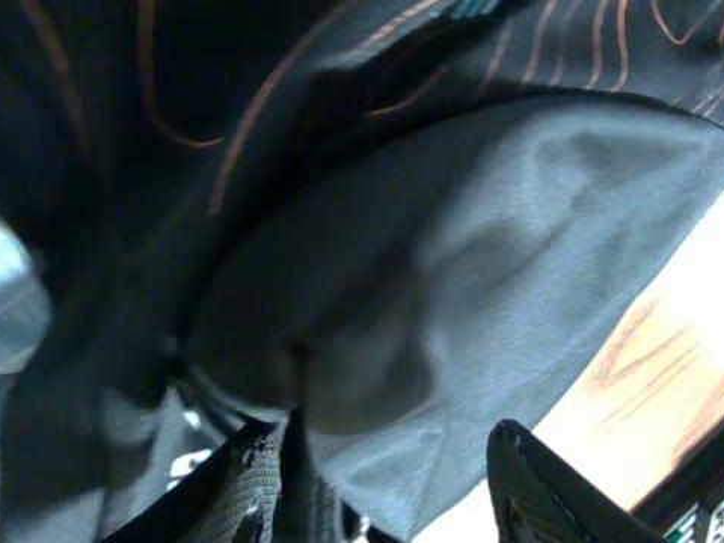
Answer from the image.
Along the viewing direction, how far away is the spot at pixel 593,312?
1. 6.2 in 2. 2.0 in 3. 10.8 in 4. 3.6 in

1

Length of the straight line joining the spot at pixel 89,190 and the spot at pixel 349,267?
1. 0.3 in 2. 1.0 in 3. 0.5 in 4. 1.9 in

4

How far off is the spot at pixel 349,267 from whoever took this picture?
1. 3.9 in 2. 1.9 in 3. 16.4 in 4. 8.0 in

1

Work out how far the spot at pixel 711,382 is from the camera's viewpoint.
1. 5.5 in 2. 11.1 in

2

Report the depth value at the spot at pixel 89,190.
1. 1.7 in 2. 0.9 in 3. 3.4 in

3

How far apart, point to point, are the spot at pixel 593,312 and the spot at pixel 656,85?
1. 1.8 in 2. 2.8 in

2

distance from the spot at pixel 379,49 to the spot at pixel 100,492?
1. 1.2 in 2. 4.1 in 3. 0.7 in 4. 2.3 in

2

